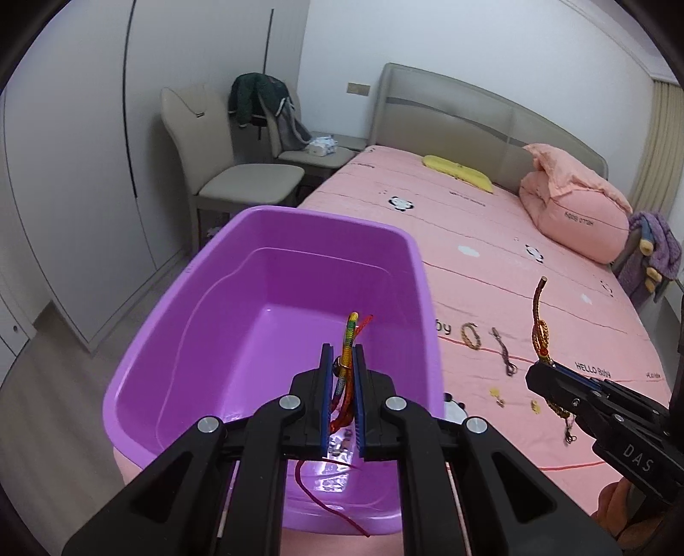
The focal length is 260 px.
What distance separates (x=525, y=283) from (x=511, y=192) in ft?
4.138

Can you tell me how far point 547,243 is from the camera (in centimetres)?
98.0

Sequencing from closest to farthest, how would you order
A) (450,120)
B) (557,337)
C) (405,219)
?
(557,337), (405,219), (450,120)

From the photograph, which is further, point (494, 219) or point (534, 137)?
point (534, 137)

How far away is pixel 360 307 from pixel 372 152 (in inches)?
51.65

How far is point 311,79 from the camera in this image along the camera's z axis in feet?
5.222

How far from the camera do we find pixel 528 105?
3.940ft

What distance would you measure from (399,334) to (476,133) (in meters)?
1.714

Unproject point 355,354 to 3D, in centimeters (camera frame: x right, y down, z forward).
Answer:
(0.5, 3.0, 11.1)

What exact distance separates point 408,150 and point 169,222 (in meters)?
1.534

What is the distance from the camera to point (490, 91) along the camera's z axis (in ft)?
4.068

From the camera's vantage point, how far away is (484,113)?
4.202 feet

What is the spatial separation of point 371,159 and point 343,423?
4.648ft

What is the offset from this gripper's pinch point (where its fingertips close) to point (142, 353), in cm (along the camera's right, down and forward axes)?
(-16.4, 2.0, 3.3)

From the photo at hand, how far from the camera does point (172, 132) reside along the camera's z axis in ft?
2.210

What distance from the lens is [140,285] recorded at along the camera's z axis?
0.969 meters

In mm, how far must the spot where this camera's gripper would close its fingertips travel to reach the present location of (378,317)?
296

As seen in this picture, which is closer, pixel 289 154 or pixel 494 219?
pixel 494 219

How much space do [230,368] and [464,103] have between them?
190.2 centimetres

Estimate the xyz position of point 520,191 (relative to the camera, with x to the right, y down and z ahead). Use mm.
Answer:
(1207, -639, 1395)

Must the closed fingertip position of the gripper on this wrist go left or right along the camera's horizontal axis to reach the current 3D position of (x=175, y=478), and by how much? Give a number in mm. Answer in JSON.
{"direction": "left", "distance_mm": 45}

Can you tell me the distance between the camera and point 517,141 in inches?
50.98

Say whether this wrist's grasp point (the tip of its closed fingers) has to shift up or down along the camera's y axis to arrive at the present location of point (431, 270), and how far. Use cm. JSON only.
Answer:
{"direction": "up", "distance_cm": 7.4}

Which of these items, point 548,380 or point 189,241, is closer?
point 548,380

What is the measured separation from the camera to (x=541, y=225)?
1.061 m

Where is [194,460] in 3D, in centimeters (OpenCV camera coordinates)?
(-3.9, 4.6, 4.9)

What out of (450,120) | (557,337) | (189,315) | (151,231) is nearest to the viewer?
(189,315)
